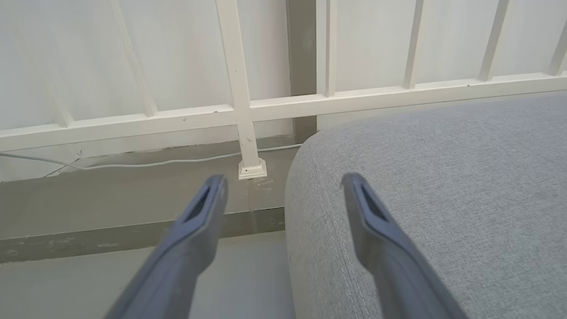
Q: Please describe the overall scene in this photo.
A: Two dark gripper fingers extend from the bottom of the view toward a large, rounded object covered in grey fabric. Behind it, a railing with vertical bars stands on a grey ledge in front of a pale wall. A thin cable lies along the ledge.
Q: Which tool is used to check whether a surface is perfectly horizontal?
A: A spirit level.
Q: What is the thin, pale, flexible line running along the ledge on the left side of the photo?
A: It appears to be a cable or cord.
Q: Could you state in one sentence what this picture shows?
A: The picture shows a gripper in front of a grey upholstered surface, with a pale barred railing in the background.
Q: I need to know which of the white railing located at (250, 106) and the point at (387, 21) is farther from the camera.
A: the point at (387, 21)
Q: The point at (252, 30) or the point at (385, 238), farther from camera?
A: the point at (252, 30)
